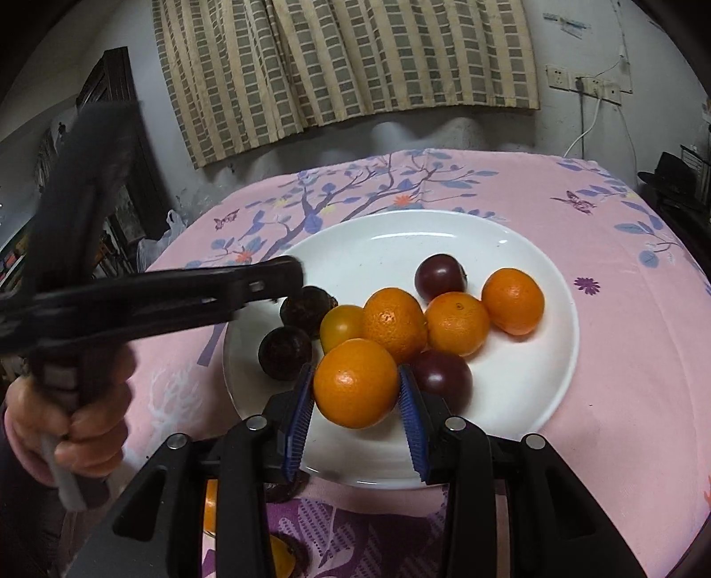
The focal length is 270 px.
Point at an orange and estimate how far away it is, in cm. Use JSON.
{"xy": [355, 382], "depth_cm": 10.1}
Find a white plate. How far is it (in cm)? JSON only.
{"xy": [524, 399], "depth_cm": 12.5}
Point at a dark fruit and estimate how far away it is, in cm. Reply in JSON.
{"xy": [284, 491], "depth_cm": 12.0}
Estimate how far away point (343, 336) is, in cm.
16.5
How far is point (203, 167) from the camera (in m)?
1.102
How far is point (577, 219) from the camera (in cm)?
24.8
